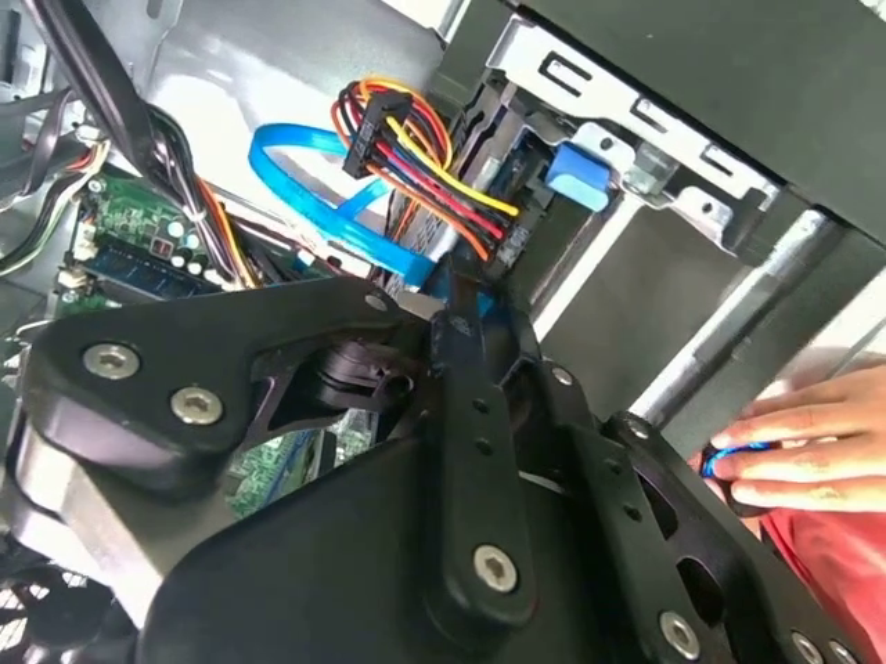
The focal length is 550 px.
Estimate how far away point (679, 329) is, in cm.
18.2
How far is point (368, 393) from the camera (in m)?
0.110
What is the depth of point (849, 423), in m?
0.340
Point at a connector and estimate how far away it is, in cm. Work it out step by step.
Location: (385, 104)
Edge pixels: (346, 171), (398, 93)
Size in the image = √((398 - 346)² + (171 - 93)²) = 94 px
True size ≈ 2.5 cm
Distance from the camera = focal length · true size / size in the image = 550 · 2.5 / 94 = 14.6 cm
